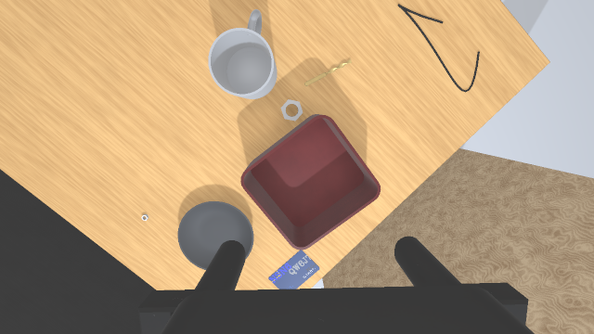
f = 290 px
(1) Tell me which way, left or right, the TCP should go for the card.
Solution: Left
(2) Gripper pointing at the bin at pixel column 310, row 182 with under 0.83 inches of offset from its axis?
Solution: Nope
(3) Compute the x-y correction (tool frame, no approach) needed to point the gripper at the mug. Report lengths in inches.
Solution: Left 3.9 inches, up 6.3 inches
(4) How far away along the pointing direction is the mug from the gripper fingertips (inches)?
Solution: Approximately 14.0 inches
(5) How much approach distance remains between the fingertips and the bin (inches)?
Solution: Approximately 14.4 inches
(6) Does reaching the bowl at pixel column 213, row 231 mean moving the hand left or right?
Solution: Left
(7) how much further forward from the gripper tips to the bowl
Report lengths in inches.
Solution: Approximately 14.3 inches
